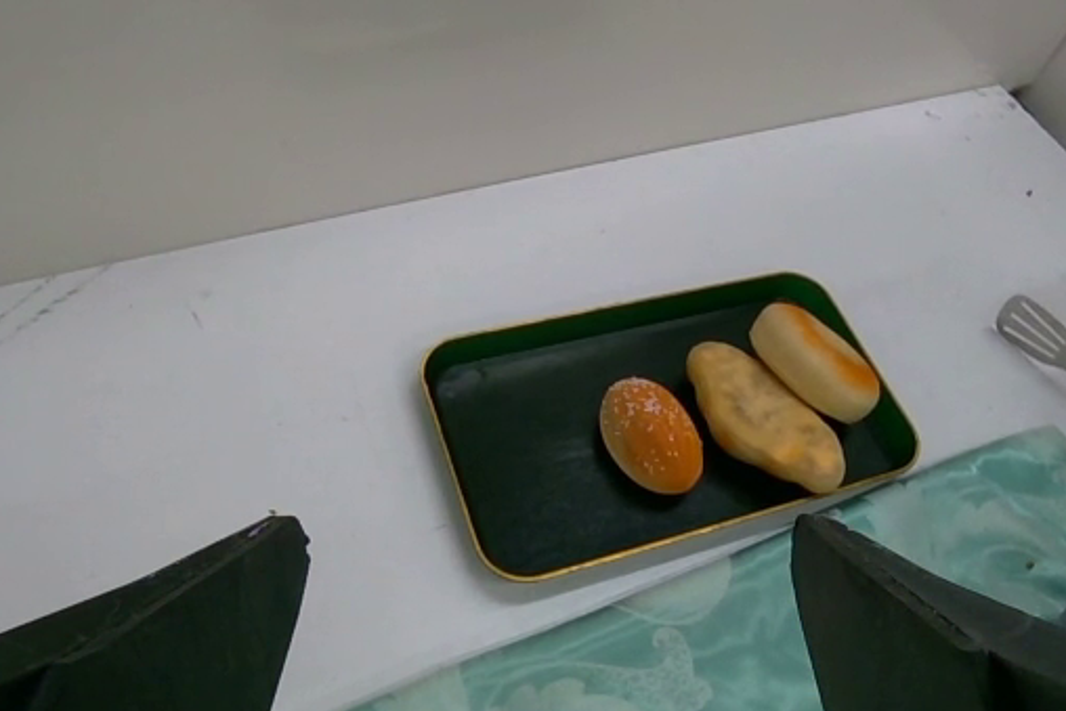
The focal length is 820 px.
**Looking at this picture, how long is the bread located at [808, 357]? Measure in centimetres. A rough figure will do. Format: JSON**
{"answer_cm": 9}

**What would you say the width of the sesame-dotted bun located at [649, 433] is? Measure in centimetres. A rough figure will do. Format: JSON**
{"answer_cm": 5}

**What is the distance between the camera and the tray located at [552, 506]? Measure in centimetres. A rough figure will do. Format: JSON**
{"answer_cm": 52}

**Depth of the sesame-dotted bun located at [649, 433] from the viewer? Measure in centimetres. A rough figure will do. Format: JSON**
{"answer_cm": 51}

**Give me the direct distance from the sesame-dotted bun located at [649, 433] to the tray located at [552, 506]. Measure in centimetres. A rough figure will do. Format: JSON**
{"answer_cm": 8}

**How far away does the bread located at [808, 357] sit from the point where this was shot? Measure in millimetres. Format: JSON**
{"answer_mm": 525}

